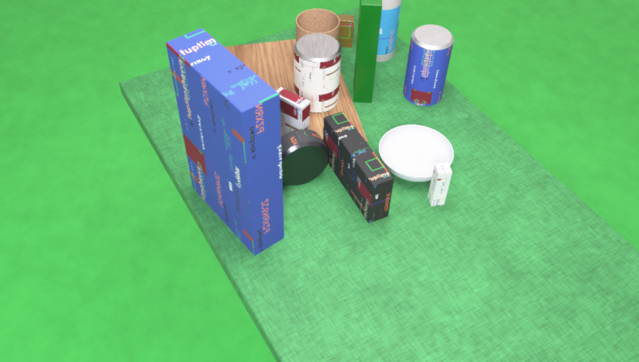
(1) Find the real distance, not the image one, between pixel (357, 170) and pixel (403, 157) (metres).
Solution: 0.14 m
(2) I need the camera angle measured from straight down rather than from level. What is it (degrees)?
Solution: 43 degrees
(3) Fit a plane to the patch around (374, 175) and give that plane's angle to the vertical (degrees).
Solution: 90 degrees
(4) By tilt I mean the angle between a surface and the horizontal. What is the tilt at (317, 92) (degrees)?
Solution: 90 degrees
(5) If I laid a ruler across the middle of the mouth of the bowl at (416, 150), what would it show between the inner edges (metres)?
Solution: 0.11 m
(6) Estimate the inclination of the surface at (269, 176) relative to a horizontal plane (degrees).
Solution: 90 degrees
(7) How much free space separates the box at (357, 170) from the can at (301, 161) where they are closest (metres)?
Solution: 0.01 m
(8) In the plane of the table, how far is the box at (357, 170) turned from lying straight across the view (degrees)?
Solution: 64 degrees
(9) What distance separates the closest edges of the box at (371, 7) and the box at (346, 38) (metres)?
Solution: 0.09 m
